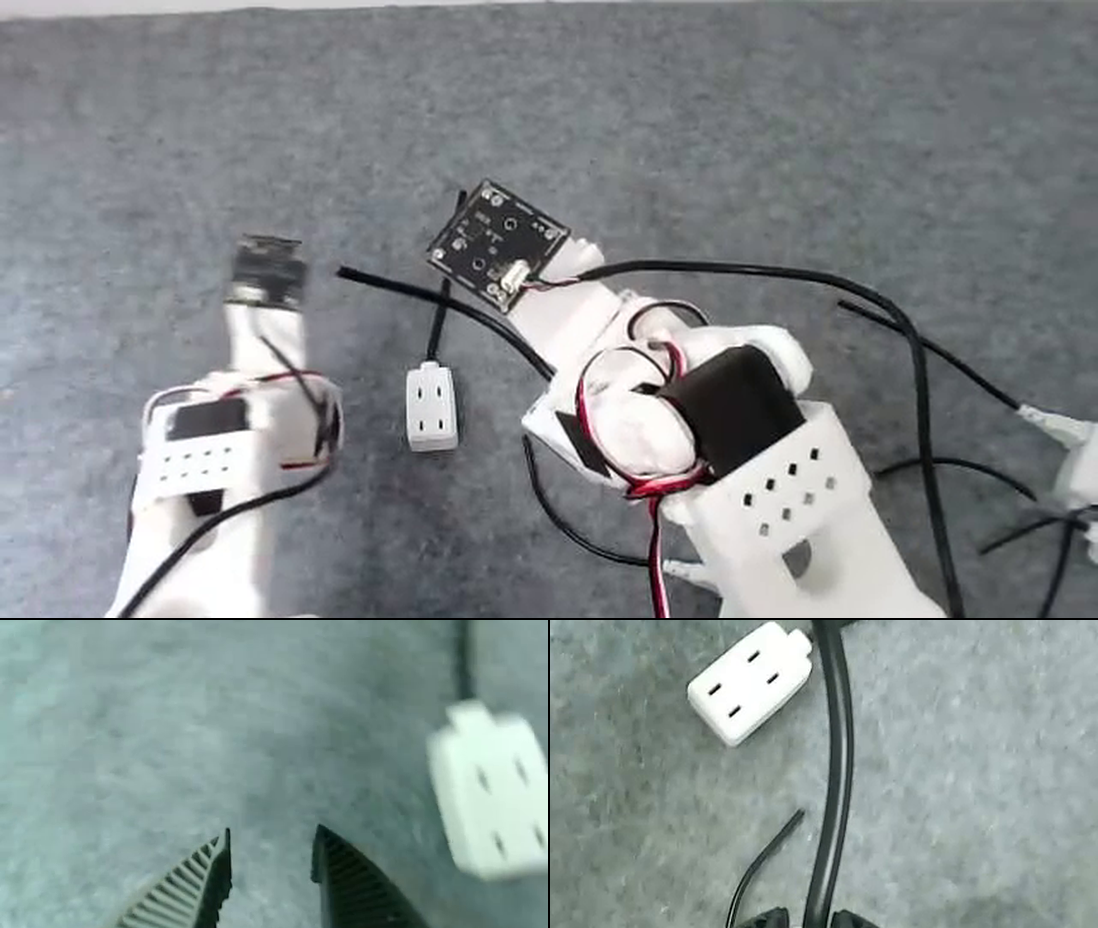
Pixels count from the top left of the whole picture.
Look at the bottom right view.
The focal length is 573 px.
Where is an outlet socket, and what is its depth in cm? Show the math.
Pixel: (748, 681)
Edge pixels: (704, 721), (805, 635)
Size in the image = √((805 − 704)² + (721 − 635)²) = 133 px
Real size ≈ 6.0 cm
Distance from the camera = focal length × real size / size in the image = 573 × 6.0 / 133 = 25.8 cm
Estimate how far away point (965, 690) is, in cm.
28.5
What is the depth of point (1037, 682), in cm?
29.1
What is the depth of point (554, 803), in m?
0.26
